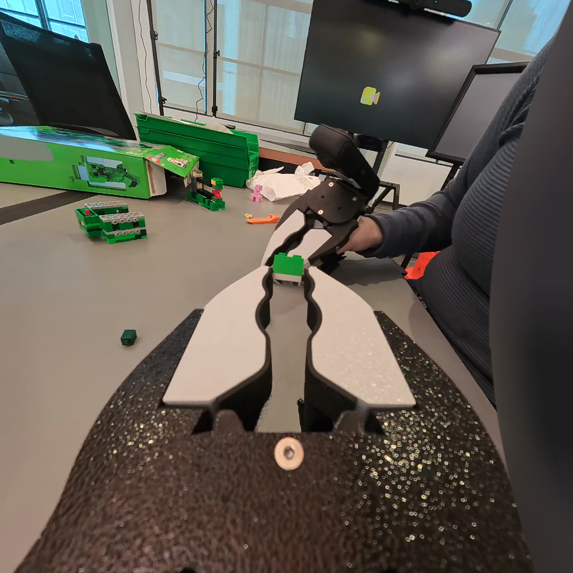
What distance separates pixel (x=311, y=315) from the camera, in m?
0.102 meters
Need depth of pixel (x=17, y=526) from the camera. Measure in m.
0.107 meters
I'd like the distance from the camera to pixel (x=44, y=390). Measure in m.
0.156 meters
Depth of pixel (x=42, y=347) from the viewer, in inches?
7.1 inches
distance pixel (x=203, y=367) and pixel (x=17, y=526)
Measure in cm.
13.2 centimeters
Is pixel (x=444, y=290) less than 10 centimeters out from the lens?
no
